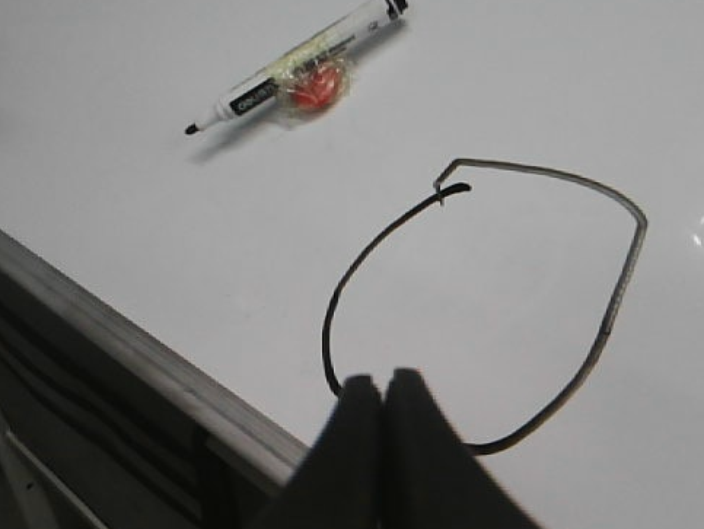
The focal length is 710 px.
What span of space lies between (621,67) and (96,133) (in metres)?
0.32

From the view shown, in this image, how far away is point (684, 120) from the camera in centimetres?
29.5

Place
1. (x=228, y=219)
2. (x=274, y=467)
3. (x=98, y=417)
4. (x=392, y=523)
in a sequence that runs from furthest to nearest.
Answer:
(x=98, y=417) > (x=228, y=219) > (x=274, y=467) > (x=392, y=523)

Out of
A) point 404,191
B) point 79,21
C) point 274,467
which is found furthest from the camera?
point 79,21

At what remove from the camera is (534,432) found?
0.28 metres

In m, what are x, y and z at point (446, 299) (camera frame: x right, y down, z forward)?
(0.042, 0.016, 0.316)

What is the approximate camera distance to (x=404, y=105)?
0.36 metres

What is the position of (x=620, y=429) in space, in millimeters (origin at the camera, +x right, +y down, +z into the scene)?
(100, 62, 267)

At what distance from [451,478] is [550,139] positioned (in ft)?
0.86

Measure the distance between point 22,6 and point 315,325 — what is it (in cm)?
38.2

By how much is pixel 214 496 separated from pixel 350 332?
0.826 feet

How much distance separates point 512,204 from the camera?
0.32m

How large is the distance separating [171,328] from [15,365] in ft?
1.27

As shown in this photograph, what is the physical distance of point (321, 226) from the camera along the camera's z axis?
35.9 centimetres

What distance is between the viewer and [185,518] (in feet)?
1.88

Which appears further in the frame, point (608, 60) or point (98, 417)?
point (98, 417)

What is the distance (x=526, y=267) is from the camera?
30.4cm

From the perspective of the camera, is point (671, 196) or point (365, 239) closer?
point (671, 196)

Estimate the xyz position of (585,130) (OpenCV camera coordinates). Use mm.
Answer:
(104, -60, 313)

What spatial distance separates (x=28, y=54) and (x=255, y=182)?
0.811ft

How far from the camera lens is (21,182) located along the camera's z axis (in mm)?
470

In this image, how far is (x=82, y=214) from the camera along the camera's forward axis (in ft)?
1.43

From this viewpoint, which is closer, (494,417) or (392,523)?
(392,523)
